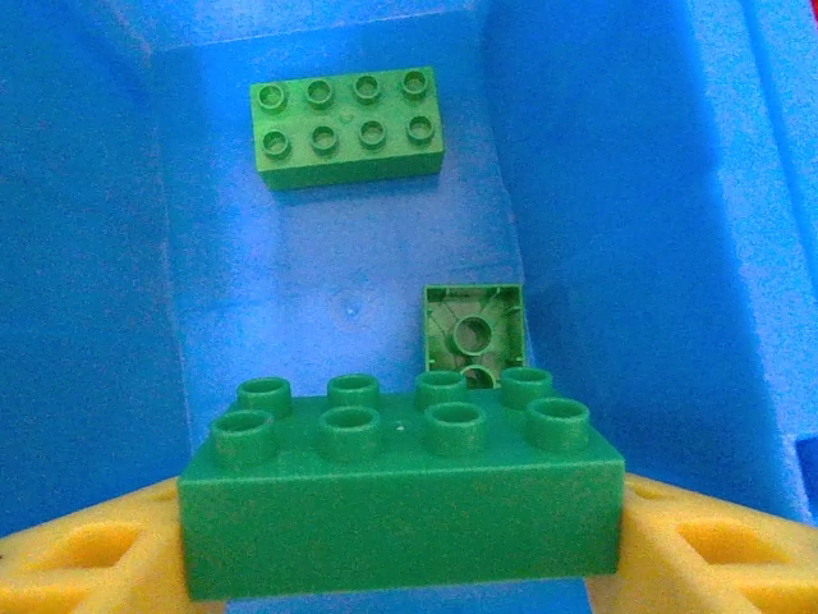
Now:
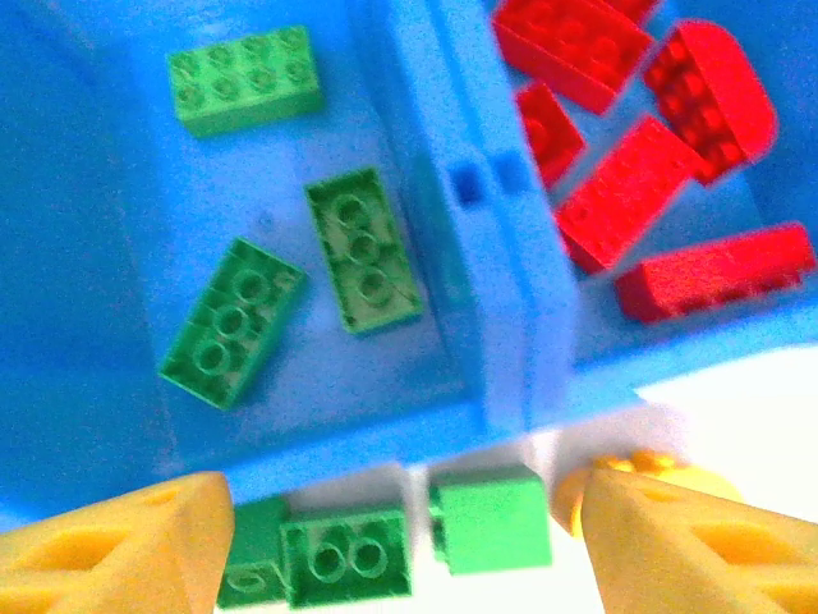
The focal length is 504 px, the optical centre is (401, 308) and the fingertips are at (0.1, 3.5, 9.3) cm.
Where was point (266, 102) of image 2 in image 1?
[371, 161]
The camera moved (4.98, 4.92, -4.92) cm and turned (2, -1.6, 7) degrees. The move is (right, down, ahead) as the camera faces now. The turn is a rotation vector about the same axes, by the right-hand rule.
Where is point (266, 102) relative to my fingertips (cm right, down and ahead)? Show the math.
In image 1: (371, 161)
Lens distortion: small
Without the rotation = (371, 161) rotated by (-2, 1.6, -7) degrees = (369, 184)
Parallax in x = 369 − 266 = 103 px
Pixels from centre = 369 − 401 = -32 px
Depth = (focal length × move right − pixels from centre × move ahead) / parallax = (504 × 4.98 − (-32) × (-4.92)) / 103 = (2509.92 − 157.44) / 103 = 2352.48 / 103 = 22.8 cm
Right of the camera = (x − centre x) × depth / focal length = (266 − 401) × 22.8 / 504 = -6.1 cm
Down from the camera = (y − centre y) × depth / focal length = (102 − 308) × 22.8 / 504 = -9.3 cm
Offset = (right, down, depth) − fingertips = (-6.1, -9.3, 22.8) − (0.1, 3.5, 9.3) = (-6.2, -12.8, 13.5) cm
Would closing now pinch that exact spot? no
